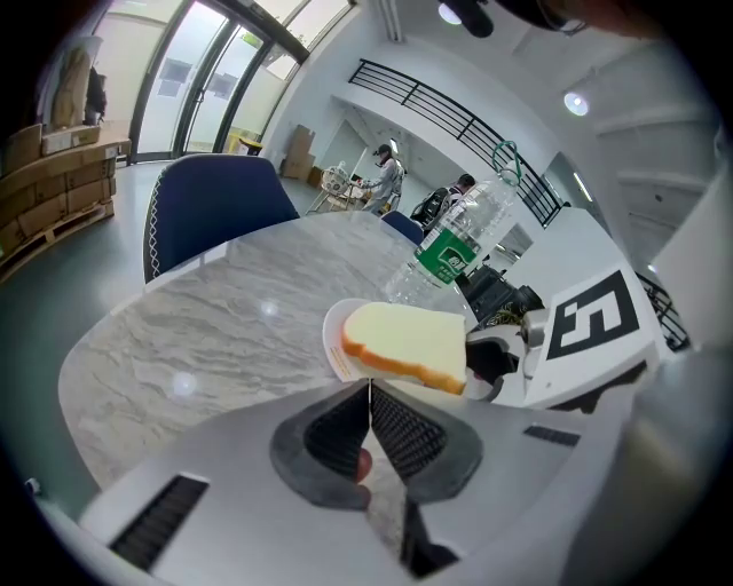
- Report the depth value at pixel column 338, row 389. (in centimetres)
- ~9.3 cm
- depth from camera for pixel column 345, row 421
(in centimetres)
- ~7.7 cm
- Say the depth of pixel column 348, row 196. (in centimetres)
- ~255.0 cm
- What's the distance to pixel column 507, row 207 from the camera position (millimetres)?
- ~209 mm
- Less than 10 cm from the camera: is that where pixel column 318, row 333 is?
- No
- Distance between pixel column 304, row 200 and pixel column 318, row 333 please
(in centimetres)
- ~333.5 cm
